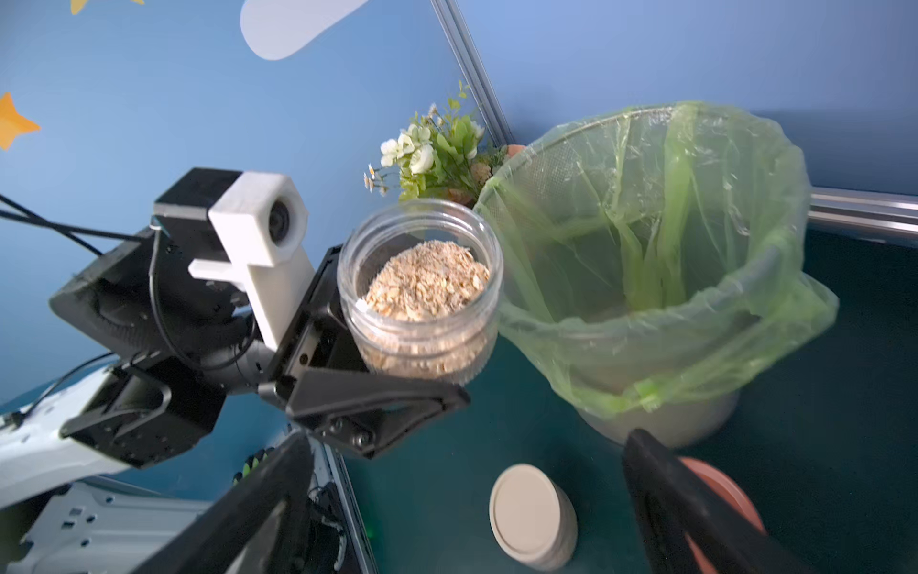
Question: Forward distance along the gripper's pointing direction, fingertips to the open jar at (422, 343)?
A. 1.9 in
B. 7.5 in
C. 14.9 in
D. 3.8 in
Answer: A

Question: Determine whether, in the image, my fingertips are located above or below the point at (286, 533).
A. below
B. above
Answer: B

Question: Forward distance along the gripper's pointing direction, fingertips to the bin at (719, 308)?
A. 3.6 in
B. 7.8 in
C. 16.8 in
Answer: A

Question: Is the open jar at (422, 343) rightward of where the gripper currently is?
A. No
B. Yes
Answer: A

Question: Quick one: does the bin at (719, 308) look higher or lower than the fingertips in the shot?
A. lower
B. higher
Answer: B

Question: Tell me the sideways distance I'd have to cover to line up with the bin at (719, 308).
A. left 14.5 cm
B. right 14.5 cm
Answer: B

